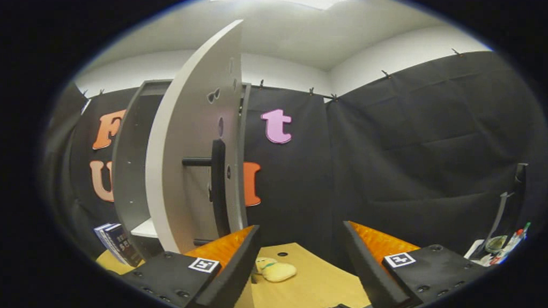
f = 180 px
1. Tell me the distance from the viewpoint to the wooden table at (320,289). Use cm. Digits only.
43.4
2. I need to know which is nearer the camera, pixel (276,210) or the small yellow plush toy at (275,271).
small yellow plush toy at (275,271)
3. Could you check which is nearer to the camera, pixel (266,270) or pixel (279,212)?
pixel (266,270)
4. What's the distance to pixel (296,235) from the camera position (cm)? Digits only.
106.1
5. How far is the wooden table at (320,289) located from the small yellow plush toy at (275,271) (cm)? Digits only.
20.3
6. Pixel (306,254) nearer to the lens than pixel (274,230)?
Yep
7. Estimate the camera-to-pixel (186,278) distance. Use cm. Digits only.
5.6
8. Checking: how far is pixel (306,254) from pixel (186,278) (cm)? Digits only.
95.8
